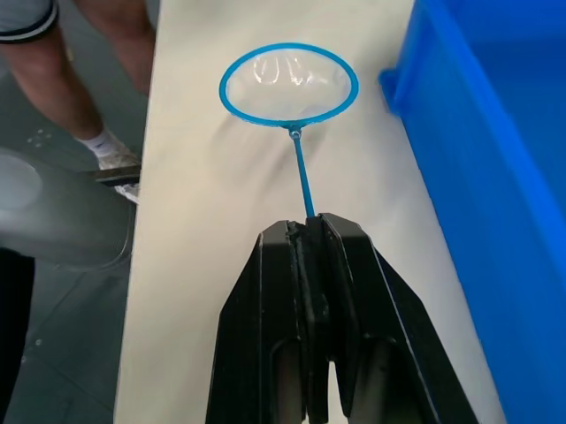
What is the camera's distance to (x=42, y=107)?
0.84 meters

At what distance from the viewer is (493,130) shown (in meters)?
0.13

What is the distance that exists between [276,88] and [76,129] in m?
0.89

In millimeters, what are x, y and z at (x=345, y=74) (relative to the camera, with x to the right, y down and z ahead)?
(35, -77, 196)

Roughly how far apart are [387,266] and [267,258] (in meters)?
0.02

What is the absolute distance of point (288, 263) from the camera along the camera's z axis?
0.07 m

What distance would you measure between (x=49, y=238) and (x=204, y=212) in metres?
0.20

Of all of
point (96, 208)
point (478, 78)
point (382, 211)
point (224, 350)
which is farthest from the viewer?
point (96, 208)

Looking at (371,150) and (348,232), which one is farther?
(371,150)

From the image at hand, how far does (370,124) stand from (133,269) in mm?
174

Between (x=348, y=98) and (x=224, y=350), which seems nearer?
(x=224, y=350)

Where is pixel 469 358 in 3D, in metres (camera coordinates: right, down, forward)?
(0.092, 0.073, 0.169)

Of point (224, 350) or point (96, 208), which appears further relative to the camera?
point (96, 208)

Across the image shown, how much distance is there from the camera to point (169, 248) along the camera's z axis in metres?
0.20

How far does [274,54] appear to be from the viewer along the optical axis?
215mm

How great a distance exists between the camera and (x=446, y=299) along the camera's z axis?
18.1cm

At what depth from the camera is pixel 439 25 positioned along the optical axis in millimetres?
164

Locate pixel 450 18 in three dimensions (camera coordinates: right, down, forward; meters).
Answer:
(0.081, -0.093, 0.165)

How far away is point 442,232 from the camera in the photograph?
0.643 feet

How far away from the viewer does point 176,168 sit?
22.2 cm

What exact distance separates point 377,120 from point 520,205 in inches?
5.07

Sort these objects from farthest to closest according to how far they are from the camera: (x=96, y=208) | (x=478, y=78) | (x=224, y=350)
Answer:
(x=96, y=208) > (x=478, y=78) > (x=224, y=350)

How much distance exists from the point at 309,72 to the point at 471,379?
0.594ft
